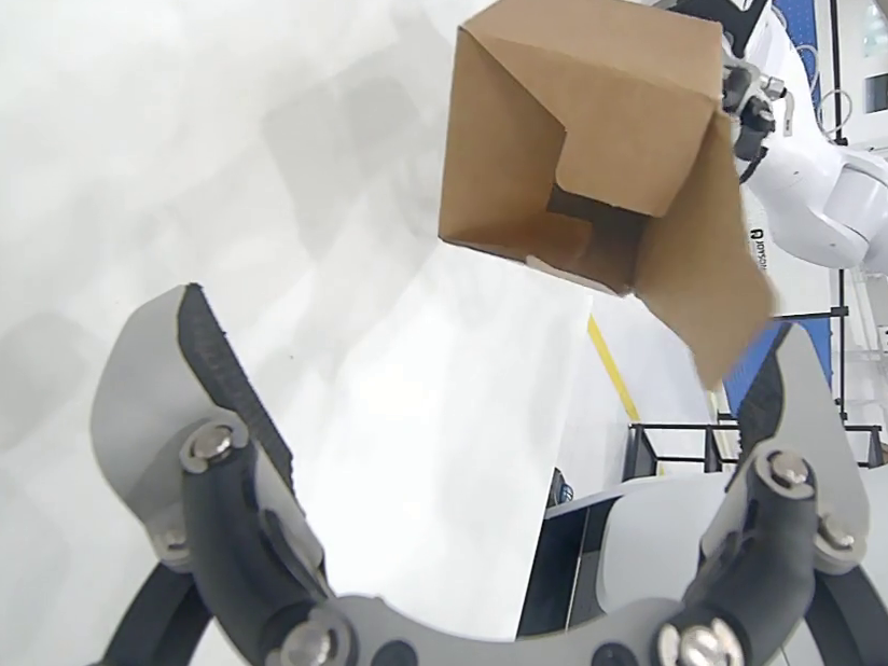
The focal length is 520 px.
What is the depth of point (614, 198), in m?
0.172
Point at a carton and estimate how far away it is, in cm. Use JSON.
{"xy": [591, 166], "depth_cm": 16.7}
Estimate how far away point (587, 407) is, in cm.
213.4
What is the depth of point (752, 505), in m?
0.079
